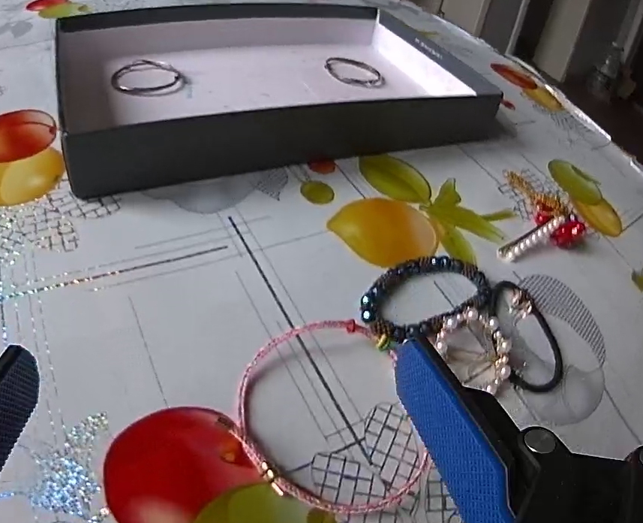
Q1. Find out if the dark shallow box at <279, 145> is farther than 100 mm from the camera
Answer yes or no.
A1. yes

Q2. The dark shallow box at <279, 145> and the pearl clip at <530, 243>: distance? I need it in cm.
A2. The distance is about 15.5 cm.

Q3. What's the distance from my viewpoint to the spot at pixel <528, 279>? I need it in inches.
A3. I'd estimate 9.5 in.

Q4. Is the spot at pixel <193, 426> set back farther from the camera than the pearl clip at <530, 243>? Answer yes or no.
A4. no

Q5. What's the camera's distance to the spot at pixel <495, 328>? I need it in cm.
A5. It's about 19.6 cm away.

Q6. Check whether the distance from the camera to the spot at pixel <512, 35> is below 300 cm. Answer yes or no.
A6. yes

